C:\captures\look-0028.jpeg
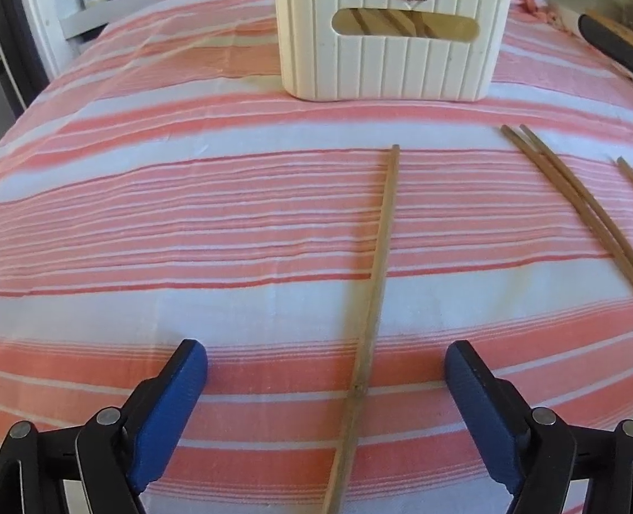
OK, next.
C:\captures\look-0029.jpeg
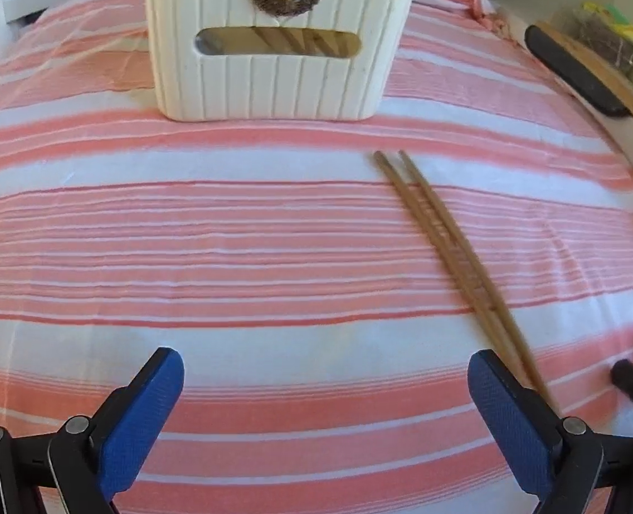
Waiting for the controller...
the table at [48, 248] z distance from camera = 139 millimeters
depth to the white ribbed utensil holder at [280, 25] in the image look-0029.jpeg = 158 millimeters
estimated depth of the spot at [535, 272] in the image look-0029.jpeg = 176 millimeters
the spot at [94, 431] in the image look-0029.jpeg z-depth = 63 millimeters
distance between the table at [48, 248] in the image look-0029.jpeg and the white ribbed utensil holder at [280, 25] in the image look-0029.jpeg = 172 millimeters
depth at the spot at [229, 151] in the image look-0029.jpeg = 189 millimeters
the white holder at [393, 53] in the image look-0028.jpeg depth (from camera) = 187 millimeters
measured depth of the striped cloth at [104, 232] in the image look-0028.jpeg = 153 millimeters
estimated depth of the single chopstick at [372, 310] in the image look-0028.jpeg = 126 millimeters
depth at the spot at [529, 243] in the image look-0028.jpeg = 140 millimeters
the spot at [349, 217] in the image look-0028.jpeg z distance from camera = 153 millimeters
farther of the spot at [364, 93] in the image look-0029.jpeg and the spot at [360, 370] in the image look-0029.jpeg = the spot at [364, 93] in the image look-0029.jpeg
